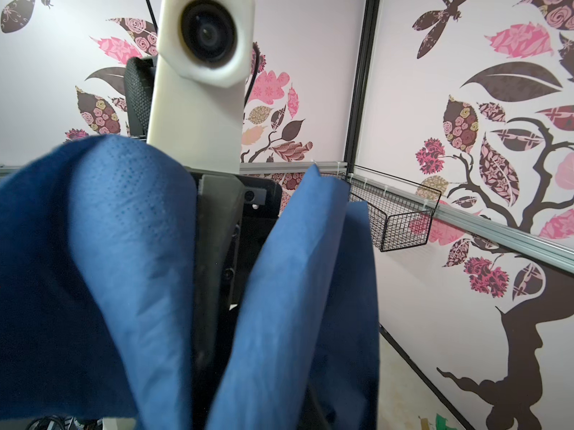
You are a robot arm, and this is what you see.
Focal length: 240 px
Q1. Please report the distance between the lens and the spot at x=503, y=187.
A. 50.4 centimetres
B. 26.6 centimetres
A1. A

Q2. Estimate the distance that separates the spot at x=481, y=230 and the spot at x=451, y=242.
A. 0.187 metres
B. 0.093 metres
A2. B

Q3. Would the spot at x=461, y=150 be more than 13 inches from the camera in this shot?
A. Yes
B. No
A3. A

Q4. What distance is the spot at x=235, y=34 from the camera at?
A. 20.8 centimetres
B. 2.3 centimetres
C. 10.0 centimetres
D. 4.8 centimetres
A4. C

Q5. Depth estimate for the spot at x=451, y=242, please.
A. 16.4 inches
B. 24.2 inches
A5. B

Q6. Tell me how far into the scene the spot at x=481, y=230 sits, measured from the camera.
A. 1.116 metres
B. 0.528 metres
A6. B

